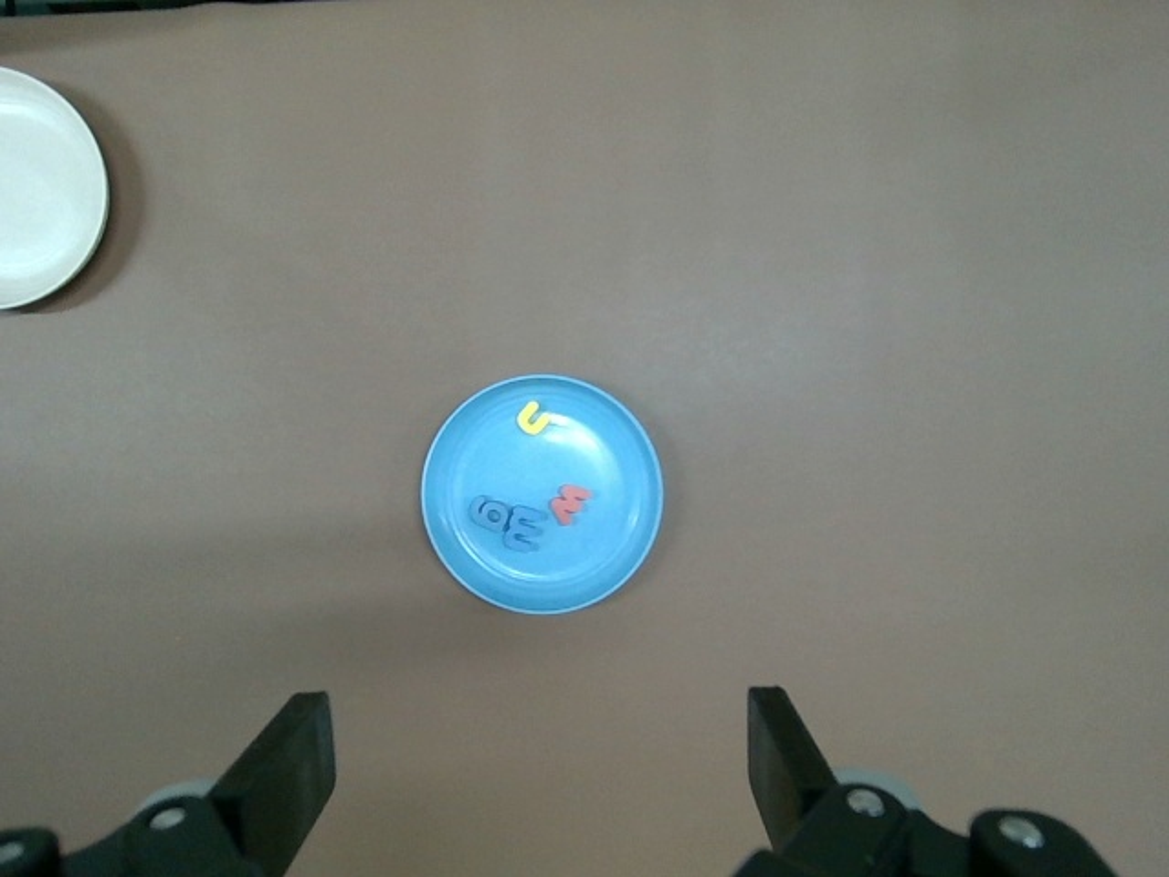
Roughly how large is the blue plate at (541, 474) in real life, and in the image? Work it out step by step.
Physical size ≈ 19.7 cm
Edges: (422, 494), (662, 494)
Size in the image = 662 - 422 = 240 px
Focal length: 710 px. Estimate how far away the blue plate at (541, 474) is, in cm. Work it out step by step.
Depth = focal length · physical size / size in the image = 710 · 19.7 / 240 = 58.3 cm
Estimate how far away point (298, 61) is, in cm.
59.4
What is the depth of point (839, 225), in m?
0.59
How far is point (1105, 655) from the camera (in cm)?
60.2
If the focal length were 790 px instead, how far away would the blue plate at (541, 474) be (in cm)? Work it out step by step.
Depth = focal length · physical size / size in the image = 790 · 19.7 / 240 = 64.8 cm
